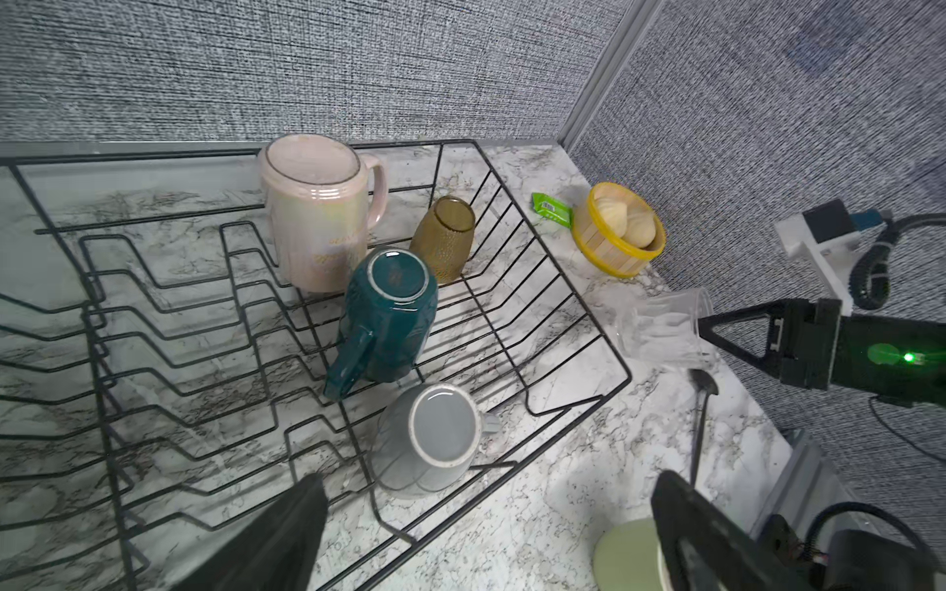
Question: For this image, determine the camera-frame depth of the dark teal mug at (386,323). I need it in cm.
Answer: 25.0 centimetres

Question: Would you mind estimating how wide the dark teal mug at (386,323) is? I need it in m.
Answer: 0.069 metres

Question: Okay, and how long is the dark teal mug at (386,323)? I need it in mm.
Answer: 120 millimetres

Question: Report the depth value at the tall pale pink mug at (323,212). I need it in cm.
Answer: 27.0 centimetres

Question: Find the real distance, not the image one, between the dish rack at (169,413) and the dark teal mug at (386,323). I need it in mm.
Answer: 195 millimetres

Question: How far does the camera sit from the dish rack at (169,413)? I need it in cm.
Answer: 26.7 centimetres

